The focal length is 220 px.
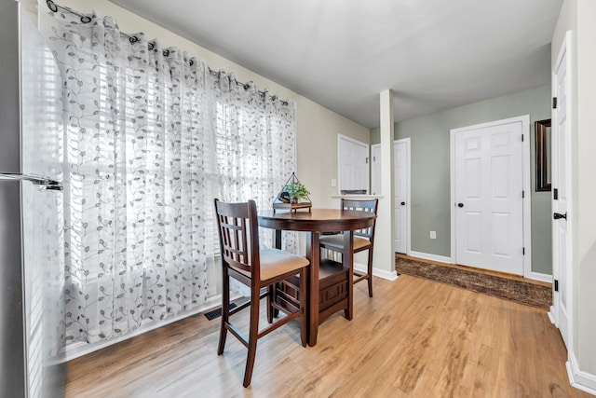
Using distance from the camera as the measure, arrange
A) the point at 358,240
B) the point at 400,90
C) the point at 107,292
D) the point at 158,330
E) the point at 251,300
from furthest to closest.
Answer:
the point at 400,90 → the point at 358,240 → the point at 158,330 → the point at 107,292 → the point at 251,300

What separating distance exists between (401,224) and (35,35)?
14.6ft

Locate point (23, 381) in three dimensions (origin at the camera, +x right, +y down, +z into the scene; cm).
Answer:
(-86, 57, 70)

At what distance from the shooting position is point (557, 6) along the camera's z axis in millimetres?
1606

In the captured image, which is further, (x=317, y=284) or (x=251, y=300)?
(x=317, y=284)

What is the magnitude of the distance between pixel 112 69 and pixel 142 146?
20.5 inches

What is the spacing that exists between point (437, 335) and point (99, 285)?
2409mm

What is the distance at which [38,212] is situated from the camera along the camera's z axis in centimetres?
85

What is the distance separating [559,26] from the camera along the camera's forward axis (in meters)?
1.70

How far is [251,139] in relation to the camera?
7.75 feet

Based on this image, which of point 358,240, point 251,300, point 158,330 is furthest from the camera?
point 358,240

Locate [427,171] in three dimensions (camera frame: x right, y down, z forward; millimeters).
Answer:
(2176, -468, 3762)

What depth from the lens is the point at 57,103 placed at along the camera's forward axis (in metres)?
1.16

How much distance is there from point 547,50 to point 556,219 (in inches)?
65.4

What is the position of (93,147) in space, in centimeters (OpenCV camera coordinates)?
(-132, -33, 145)

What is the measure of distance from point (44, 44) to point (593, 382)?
310 centimetres

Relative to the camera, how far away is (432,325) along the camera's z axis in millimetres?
1828

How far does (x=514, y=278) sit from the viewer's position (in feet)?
9.44

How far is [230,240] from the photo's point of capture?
1413 millimetres

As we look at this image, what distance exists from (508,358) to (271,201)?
225cm

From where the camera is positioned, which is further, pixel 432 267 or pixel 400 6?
pixel 432 267

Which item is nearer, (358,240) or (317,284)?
(317,284)

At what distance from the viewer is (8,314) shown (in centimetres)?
66
